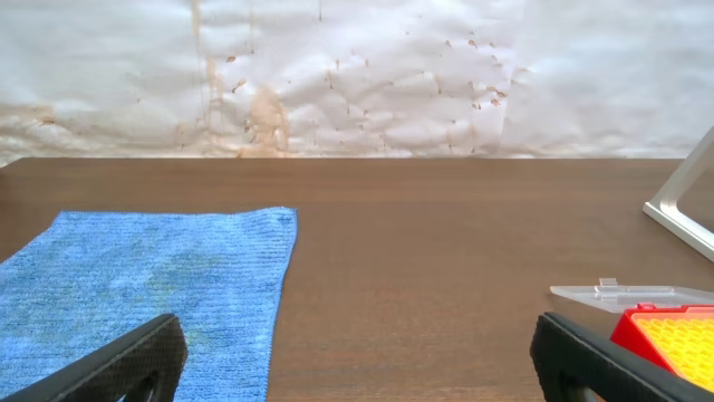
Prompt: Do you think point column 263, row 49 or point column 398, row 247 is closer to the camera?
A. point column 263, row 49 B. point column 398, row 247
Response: B

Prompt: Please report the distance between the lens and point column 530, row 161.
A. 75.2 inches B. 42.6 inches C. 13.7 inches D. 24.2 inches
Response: D

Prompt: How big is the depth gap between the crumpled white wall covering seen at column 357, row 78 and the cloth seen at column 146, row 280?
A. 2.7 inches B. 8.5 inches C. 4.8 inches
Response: B

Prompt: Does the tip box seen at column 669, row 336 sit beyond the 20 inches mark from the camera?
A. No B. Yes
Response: A

